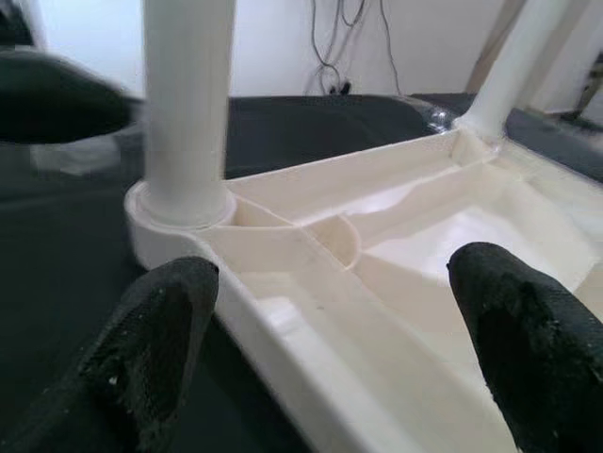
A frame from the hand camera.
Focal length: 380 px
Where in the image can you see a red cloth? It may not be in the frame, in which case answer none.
none

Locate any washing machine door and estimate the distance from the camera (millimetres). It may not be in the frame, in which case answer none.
none

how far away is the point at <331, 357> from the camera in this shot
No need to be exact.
About 179 mm.

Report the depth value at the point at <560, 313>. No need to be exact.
About 64 mm.

